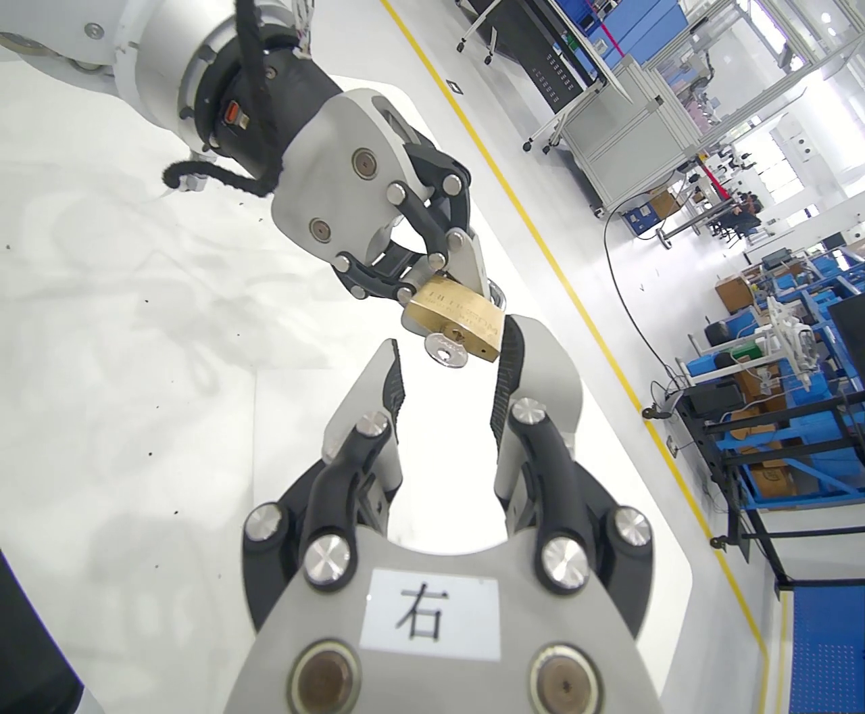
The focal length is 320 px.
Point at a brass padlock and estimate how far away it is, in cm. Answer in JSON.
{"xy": [442, 305], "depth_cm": 16.3}
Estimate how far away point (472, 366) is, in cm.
40.5
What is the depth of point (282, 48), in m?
0.14
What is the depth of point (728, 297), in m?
4.78
